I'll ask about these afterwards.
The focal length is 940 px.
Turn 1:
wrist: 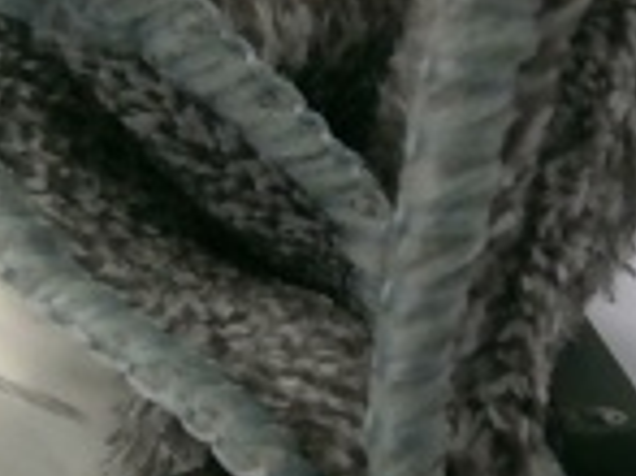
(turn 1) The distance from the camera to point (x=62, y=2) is 7.3 cm.
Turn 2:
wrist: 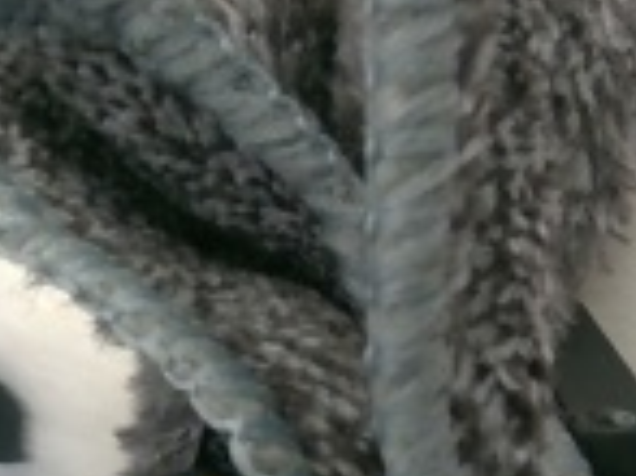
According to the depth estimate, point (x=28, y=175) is 7.8 cm from the camera.
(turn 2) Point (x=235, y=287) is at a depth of 8.0 cm.
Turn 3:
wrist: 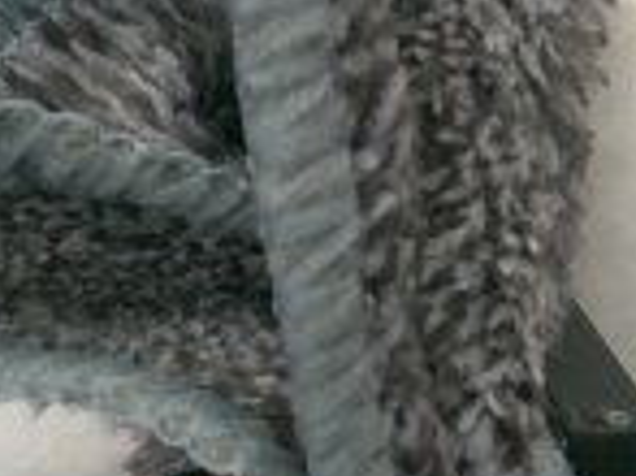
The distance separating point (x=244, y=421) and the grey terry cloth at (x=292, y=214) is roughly 1.8 cm.
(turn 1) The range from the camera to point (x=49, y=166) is 7.7 cm.
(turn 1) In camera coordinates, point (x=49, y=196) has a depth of 7.7 cm.
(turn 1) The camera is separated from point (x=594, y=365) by 8.7 cm.
